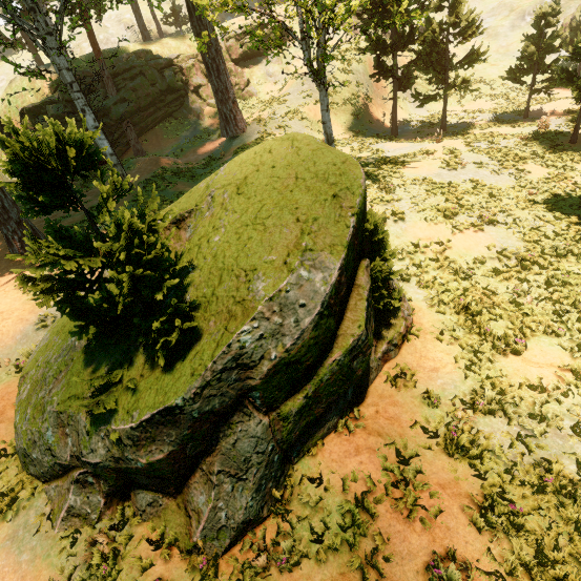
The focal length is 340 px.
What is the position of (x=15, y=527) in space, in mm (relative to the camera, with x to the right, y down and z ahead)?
(-5477, 4724, 6746)

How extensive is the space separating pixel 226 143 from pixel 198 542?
2558cm

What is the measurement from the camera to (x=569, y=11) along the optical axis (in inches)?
1247

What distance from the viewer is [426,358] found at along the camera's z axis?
8437 mm

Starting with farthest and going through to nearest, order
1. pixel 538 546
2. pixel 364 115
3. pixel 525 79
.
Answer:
1. pixel 525 79
2. pixel 364 115
3. pixel 538 546

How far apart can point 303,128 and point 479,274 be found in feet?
64.0

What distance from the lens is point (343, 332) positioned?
6260 mm

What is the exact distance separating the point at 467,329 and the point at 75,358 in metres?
9.43

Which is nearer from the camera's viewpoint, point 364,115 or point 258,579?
point 258,579

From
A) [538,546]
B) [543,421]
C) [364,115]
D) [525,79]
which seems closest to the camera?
[538,546]

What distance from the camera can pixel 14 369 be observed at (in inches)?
413

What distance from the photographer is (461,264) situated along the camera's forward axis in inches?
426

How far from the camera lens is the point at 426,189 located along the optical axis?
13.5 m

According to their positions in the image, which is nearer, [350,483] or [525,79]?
[350,483]

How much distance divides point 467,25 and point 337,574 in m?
27.3

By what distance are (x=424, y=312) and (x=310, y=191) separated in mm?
5355

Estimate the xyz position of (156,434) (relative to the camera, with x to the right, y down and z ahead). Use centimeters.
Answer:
(-212, 227, 534)

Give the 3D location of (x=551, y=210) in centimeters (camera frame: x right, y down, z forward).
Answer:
(994, -305, 1279)

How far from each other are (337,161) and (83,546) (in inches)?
342

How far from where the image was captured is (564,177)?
14.9 meters

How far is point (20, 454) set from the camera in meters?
7.53

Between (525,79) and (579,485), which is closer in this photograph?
(579,485)

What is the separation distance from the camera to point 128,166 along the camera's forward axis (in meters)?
25.2
